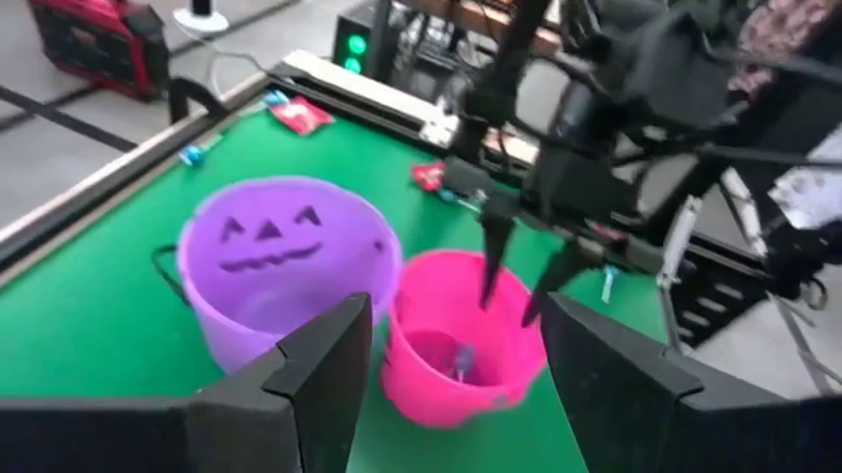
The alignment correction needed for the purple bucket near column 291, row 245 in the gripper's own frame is 15.1 centimetres to the left and 10.3 centimetres down.
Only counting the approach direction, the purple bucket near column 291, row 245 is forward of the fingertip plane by 32.5 centimetres.
